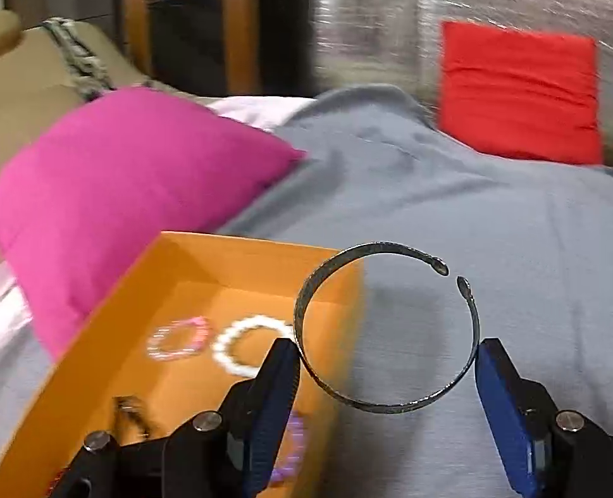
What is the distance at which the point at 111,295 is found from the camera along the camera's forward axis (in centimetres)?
29.5

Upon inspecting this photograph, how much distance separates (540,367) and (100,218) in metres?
0.419

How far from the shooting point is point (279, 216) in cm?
48.4

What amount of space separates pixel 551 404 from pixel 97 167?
451mm

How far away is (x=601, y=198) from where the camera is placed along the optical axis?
1.600ft

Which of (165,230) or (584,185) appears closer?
(165,230)

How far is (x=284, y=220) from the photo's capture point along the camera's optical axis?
48.2cm

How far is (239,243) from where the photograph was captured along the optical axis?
0.337m

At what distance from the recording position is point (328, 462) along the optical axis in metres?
0.228

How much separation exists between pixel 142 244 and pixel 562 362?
0.392m

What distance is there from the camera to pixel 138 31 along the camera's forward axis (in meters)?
0.907

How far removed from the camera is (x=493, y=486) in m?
0.189

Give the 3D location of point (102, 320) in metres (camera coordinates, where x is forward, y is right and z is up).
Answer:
(0.284, -0.171, -0.057)

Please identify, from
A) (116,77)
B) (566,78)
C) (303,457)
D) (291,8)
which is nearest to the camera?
(303,457)

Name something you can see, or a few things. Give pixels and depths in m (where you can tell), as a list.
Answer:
- dark metal cuff bangle (384,405)
- grey cloth (574,269): 0.348 m
- pink cushion (125,186): 0.377 m
- white bead bracelet (248,343)
- orange box (176,269): 0.377 m
- pink bead bracelet (177,340)

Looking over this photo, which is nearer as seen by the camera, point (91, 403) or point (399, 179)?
point (91, 403)

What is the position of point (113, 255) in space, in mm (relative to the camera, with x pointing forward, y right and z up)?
(335, -185, -6)

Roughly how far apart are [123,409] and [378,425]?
0.194 meters
